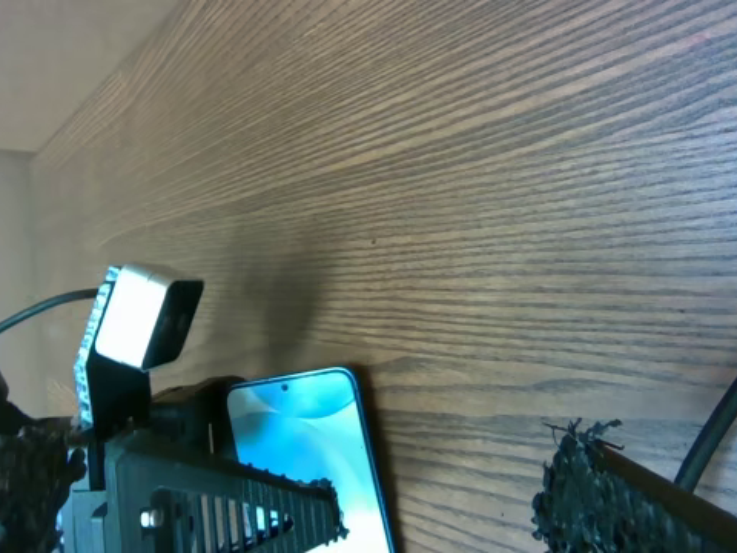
the phone at (295, 413) less than 10 in from the end effector fingertips
(yes/no)
=> Yes.
